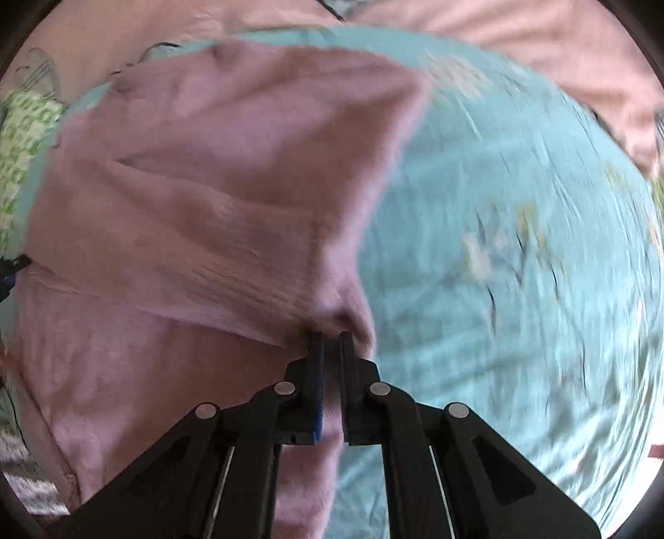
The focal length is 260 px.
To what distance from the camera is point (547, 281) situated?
0.139m

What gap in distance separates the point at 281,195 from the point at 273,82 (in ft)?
0.370

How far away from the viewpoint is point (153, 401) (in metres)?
0.128

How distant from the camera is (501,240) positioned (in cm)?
14.7

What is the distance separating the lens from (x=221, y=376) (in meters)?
0.128

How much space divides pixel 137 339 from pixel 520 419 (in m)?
0.276

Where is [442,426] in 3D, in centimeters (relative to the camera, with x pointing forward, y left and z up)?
(6.3, -3.5, -4.8)

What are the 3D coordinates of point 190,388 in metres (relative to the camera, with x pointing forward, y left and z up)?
(0.129, 0.085, -0.072)

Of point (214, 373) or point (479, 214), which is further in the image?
point (479, 214)

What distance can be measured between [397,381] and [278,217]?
0.113 m

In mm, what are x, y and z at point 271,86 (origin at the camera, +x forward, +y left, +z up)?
(161, 46, 148)

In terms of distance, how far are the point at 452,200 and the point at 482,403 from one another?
0.137 metres

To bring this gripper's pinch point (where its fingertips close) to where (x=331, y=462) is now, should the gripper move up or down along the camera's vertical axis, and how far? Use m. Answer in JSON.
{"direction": "down", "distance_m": 0.069}

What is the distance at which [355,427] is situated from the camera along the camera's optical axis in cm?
6.6

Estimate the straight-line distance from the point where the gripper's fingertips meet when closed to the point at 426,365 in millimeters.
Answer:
60

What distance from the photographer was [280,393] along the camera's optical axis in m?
0.074

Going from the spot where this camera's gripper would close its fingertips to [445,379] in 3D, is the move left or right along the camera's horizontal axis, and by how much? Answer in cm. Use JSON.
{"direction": "right", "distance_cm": 6.9}

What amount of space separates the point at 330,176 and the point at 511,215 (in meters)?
0.133

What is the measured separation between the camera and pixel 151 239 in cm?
12.4

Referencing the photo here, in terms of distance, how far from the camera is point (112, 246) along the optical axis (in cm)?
12.2

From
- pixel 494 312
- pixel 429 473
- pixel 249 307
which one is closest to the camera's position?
pixel 429 473

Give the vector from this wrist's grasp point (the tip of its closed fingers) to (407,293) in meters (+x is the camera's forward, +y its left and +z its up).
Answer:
(0.019, -0.046, 0.023)

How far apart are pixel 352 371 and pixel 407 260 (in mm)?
87

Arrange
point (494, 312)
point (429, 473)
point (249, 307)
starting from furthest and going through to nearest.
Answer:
1. point (494, 312)
2. point (249, 307)
3. point (429, 473)

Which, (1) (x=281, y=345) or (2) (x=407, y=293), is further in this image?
(2) (x=407, y=293)

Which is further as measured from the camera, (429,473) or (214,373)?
(214,373)

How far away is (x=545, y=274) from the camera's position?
14.0 cm
